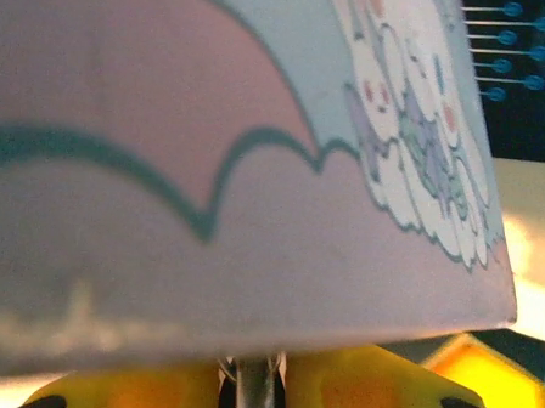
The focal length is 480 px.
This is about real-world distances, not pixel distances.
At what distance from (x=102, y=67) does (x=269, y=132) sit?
0.02 metres

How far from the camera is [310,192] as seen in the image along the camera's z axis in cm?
6.2

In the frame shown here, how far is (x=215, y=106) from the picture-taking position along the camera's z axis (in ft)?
0.17

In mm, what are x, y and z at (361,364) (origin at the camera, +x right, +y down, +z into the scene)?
(13, 23, 71)

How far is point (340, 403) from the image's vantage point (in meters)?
0.06

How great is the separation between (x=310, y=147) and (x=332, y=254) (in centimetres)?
1.4

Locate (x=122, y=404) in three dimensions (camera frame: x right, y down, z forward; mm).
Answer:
(-19, 26, 61)

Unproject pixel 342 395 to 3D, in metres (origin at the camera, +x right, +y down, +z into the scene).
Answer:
(0.009, 0.026, 0.066)

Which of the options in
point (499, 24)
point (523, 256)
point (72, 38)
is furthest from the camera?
point (499, 24)

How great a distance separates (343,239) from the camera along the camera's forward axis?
0.07 m

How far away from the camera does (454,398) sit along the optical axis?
0.07 metres

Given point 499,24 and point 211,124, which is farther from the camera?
point 499,24

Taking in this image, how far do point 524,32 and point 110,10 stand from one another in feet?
2.21

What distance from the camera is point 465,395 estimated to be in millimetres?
65

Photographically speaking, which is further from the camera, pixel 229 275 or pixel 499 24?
pixel 499 24

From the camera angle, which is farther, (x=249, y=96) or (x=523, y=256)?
(x=523, y=256)

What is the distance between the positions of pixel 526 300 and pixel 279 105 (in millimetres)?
406

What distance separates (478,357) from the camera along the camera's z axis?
15.7 centimetres

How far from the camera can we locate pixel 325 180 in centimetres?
6.5

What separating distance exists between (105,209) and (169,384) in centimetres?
3.3

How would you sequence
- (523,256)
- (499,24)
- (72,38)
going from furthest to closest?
(499,24), (523,256), (72,38)

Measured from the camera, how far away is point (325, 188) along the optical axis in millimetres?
65

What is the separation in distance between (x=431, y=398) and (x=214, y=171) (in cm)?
4.1
